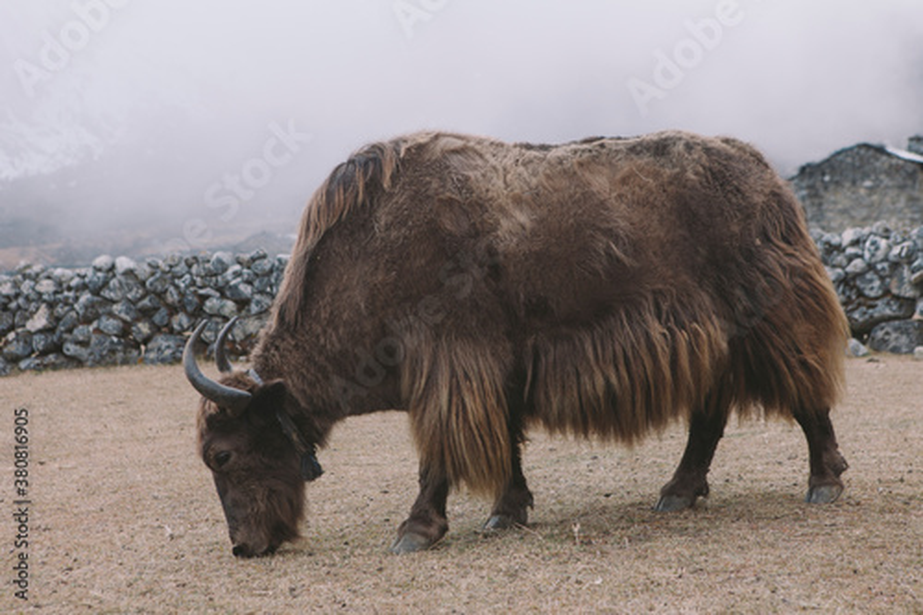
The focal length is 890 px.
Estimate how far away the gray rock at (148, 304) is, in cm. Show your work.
Edges: (139, 310), (158, 298)
True size ≈ 31.8 cm
Apparent size = sqrt((158 - 139)^2 + (310 - 298)^2) = 22 px
Depth = focal length * true size / apparent size = 890 * 31.8 / 22 = 1286.5 cm
